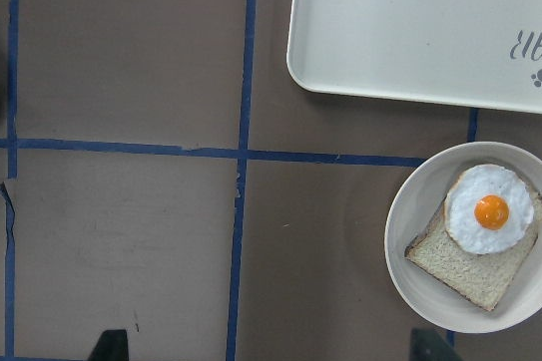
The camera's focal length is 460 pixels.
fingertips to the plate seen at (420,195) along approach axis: 33.0 cm
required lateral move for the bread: right
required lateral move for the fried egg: right
